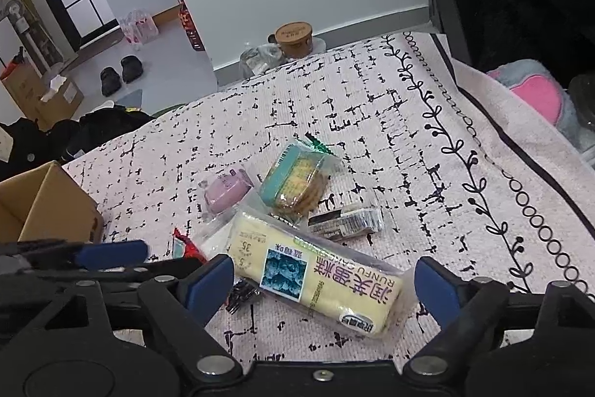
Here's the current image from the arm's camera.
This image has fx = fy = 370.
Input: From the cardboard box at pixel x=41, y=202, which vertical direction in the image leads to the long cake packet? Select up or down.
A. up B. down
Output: B.
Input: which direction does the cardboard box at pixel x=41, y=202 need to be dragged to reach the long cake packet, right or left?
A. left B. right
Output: B.
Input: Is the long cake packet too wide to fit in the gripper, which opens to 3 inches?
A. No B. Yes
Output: A.
